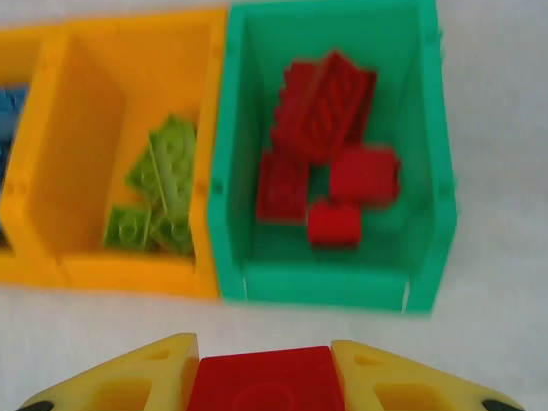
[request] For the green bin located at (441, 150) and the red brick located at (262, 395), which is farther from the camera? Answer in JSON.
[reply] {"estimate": "green bin"}
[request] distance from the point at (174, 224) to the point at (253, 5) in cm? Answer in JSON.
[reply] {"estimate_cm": 14.7}
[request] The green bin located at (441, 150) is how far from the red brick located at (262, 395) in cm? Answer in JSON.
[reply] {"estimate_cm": 16.8}
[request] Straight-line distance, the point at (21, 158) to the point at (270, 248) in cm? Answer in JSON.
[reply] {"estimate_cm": 16.8}
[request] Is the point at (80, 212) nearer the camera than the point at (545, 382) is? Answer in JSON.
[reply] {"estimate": false}
